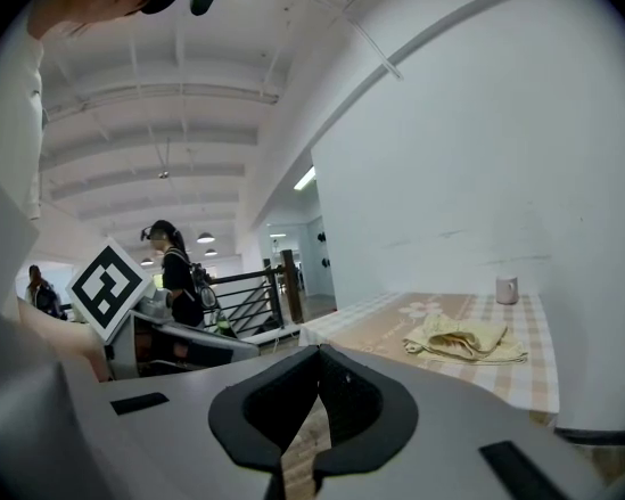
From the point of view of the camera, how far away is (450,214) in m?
0.651

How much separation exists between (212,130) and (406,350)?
3930 millimetres

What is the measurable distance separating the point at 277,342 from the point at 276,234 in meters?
3.151

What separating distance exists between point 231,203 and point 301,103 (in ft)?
13.852

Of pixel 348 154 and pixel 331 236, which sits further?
pixel 331 236

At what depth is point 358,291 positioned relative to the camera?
122.5 cm

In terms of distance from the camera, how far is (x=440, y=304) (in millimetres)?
584

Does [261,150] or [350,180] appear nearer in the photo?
[350,180]

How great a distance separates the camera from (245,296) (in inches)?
118.18

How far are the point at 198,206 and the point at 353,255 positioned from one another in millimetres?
5212

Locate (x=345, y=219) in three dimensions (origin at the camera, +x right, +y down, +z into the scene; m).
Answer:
(0.246, -0.232, 1.272)

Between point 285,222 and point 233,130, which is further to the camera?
point 285,222

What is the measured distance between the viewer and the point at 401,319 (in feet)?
1.813

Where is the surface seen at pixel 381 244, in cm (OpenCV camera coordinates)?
(42.4, -3.8, 101.0)

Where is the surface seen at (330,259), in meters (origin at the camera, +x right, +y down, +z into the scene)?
(0.159, 0.078, 1.484)

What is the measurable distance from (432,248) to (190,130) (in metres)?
3.839

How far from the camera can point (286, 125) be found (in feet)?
6.191

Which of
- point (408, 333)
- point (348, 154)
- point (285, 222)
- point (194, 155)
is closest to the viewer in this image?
point (408, 333)

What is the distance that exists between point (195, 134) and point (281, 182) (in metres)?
2.057

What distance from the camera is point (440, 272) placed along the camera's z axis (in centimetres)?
71.2

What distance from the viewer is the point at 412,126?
0.730 metres

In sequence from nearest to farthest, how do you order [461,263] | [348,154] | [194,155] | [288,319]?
[461,263]
[348,154]
[288,319]
[194,155]

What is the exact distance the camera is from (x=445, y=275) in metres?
0.686
